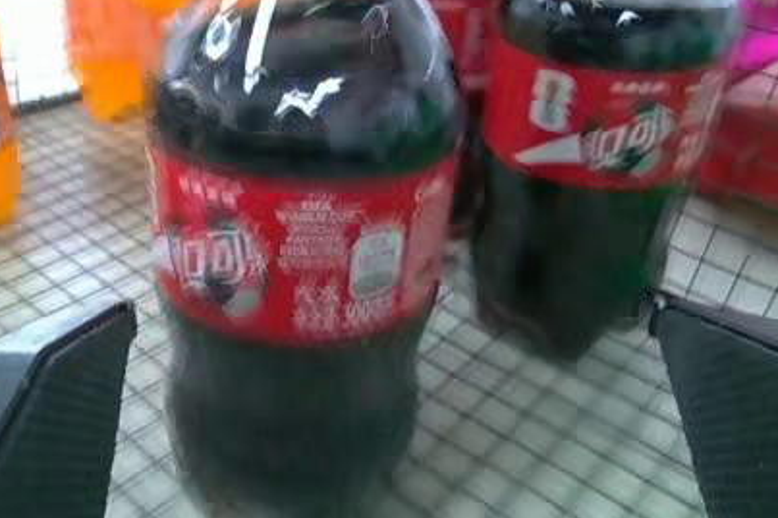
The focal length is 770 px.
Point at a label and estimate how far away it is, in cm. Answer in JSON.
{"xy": [294, 261], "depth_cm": 14.9}
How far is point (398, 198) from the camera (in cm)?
14.8
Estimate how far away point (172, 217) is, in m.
0.15
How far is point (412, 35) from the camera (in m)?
0.14
